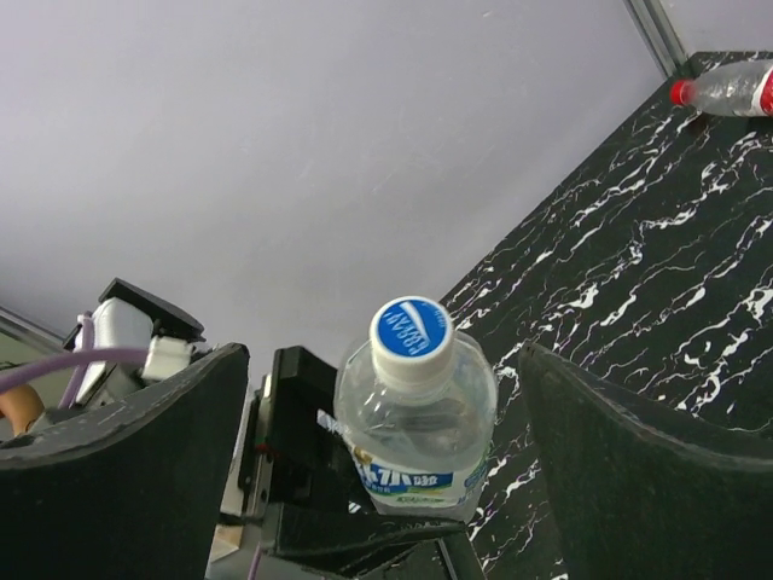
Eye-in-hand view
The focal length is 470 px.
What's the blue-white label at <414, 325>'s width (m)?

Maybe 0.024 m.

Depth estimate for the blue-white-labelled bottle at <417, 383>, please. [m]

The blue-white-labelled bottle at <417, 383> sits about 0.166 m away.

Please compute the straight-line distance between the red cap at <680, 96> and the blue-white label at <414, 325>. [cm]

It comes to 69.2 cm.

